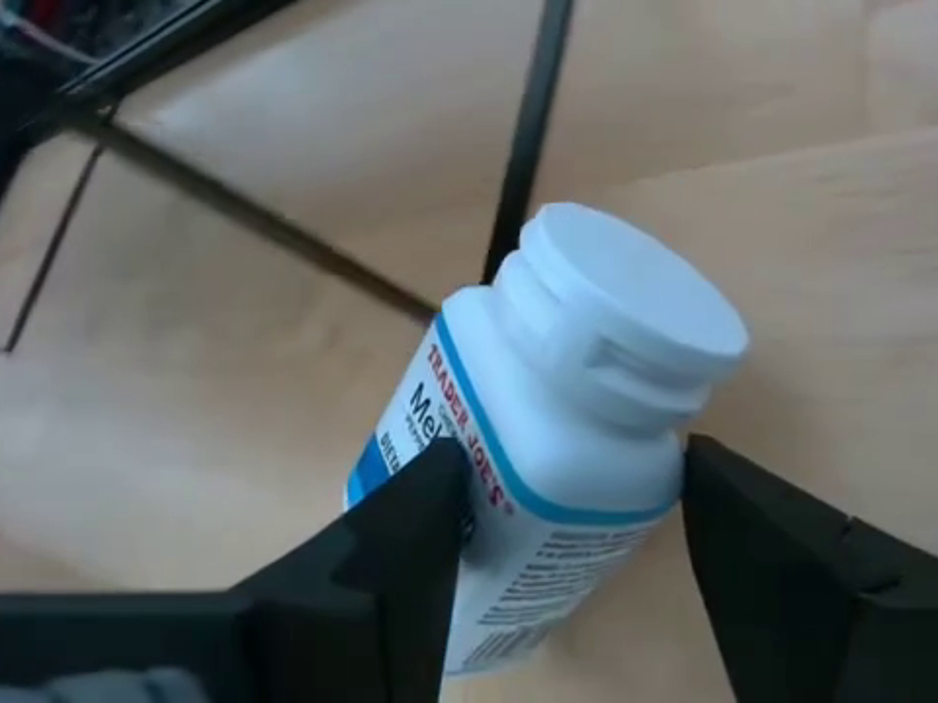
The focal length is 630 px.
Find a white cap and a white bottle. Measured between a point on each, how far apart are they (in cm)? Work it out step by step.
White cap: at (618, 323), depth ≈ 9.1 cm
White bottle: at (579, 352), depth ≈ 9.3 cm
Difference in the image plane ≈ 0.7 cm
Depth difference = 9.3 - 9.1 = 0.2 cm
Total distance = √(difference in the image plane² + depth difference²) = √(0.7² + 0.2²) = 0.7 cm
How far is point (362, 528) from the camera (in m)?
0.072
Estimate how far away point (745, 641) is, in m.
0.081
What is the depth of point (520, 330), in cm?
9.8
